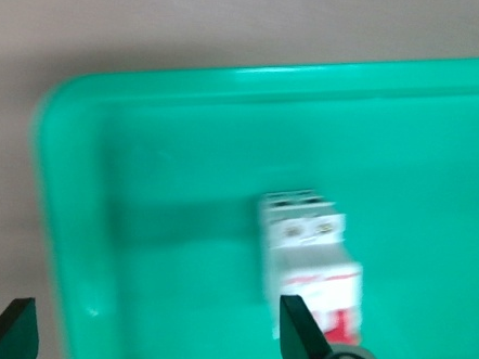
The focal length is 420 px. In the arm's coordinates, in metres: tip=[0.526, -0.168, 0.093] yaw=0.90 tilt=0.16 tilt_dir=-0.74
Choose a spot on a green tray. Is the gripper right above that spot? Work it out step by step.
Green tray: at (160, 216)
Going straight down, the gripper lands at: (168, 204)
Offset right in the image ≈ -0.004 m
Offset up in the image ≈ -0.008 m
Image right, in the arm's axes = (cos(yaw), sin(yaw)) = (cos(0.90), sin(0.90)) = (0.622, 0.783)
Image up, in the arm's axes = (-sin(yaw), cos(yaw)) = (-0.783, 0.622)
Move = offset right × image right + offset up × image up = -0.004 × (0.622, 0.783) + (-0.008) × (-0.783, 0.622) = (0.004, -0.008) m
Goal = tip + move = (0.526, -0.168) + (0.004, -0.008) = (0.530, -0.176) m
Length of the move = √(0.004² + (-0.008)²) = 0.009 m
Lined up (within 0.02 m)? 0.009 < 0.02, so yes
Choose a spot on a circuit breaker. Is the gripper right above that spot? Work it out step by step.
Circuit breaker: at (309, 269)
Going straight down, the gripper lands at: (168, 204)
Offset right in the image ≈ 0.071 m
Offset up in the image ≈ -0.010 m
Image right, in the arm's axes = (cos(yaw), sin(yaw)) = (cos(0.90), sin(0.90)) = (0.622, 0.783)
Image up, in the arm's axes = (-sin(yaw), cos(yaw)) = (-0.783, 0.622)
Move = offset right × image right + offset up × image up = 0.071 × (0.622, 0.783) + (-0.010) × (-0.783, 0.622) = (0.052, 0.049) m
Goal = tip + move = (0.526, -0.168) + (0.052, 0.049) = (0.578, -0.119) m
Length of the move = √(0.052² + 0.049²) = 0.071 m
Lined up (within 0.02 m)? 0.071 ≥ 0.02, so no
